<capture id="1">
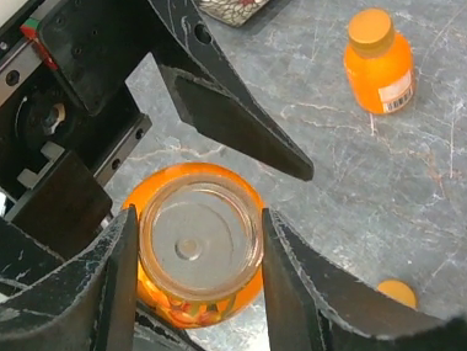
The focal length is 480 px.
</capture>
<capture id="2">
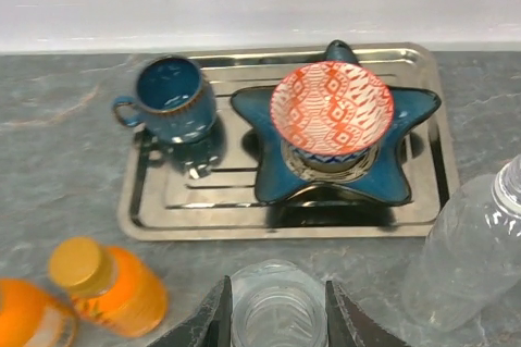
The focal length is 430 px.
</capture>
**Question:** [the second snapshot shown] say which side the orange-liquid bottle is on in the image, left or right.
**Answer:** left

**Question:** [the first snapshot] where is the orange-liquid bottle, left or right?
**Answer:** right

